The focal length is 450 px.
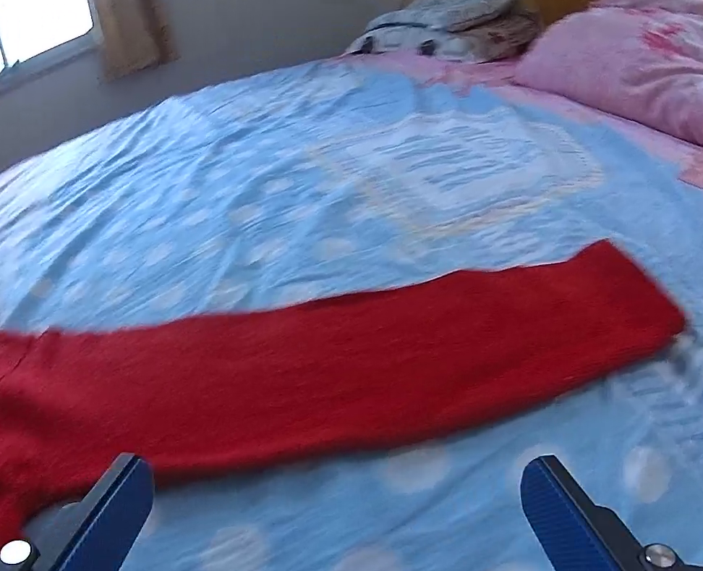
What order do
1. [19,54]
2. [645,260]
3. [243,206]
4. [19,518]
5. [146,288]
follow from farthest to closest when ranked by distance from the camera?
[19,54] > [243,206] > [146,288] > [645,260] > [19,518]

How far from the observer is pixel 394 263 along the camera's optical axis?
0.297 meters

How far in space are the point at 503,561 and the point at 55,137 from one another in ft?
7.405

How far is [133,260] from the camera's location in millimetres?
360

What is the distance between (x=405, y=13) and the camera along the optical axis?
4.011 feet

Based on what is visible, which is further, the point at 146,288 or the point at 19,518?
the point at 146,288

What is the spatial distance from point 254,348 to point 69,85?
2085 millimetres

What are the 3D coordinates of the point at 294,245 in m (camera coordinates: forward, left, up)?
(0.332, 0.043, 0.030)

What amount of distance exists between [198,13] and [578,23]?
1681mm

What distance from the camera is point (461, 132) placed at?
51.1 centimetres

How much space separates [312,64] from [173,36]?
37.11 inches

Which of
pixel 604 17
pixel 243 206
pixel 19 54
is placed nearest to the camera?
pixel 243 206

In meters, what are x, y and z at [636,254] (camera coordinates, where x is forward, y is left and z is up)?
(0.275, -0.206, 0.027)

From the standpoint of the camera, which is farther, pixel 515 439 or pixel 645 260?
pixel 645 260

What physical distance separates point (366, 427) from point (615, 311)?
153mm

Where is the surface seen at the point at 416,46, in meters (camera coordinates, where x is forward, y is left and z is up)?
(1.162, -0.192, 0.702)

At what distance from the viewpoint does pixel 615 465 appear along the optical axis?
0.158 m

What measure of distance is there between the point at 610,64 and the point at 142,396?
2.547 feet

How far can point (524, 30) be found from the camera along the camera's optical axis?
3.522ft

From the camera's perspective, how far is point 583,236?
300 millimetres

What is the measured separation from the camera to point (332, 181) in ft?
1.384

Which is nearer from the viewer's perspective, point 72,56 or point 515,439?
point 515,439

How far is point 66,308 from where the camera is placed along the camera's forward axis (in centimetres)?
31.8
